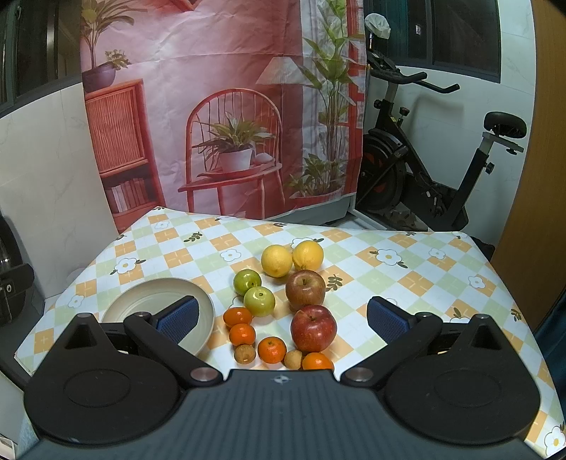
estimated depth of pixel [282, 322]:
39 cm.
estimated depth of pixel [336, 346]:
35 cm.
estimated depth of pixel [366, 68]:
112 cm.
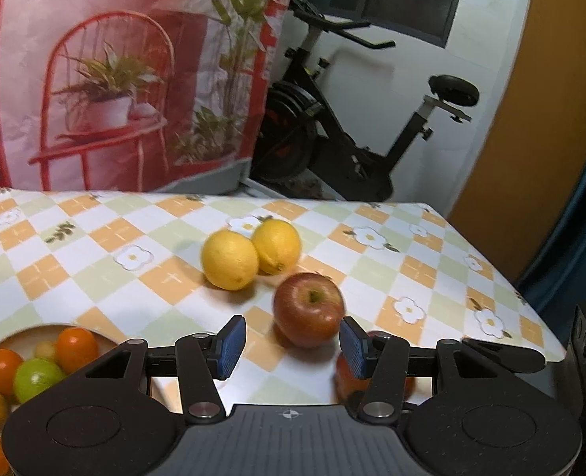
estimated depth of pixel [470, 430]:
4 cm.
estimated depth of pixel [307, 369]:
24 cm.
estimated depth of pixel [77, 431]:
4 cm.
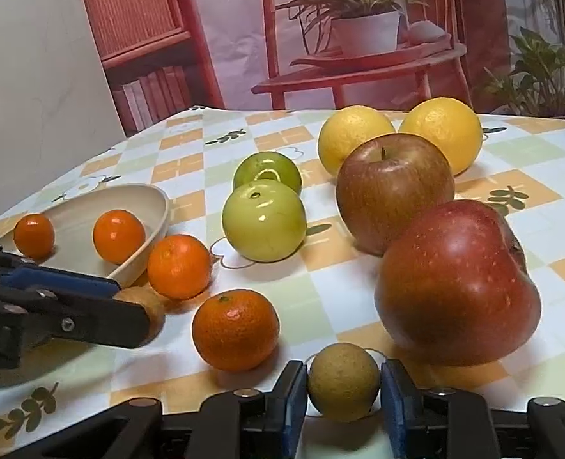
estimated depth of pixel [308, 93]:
95 cm.
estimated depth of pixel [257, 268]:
28 cm.
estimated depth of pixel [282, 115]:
56 cm.
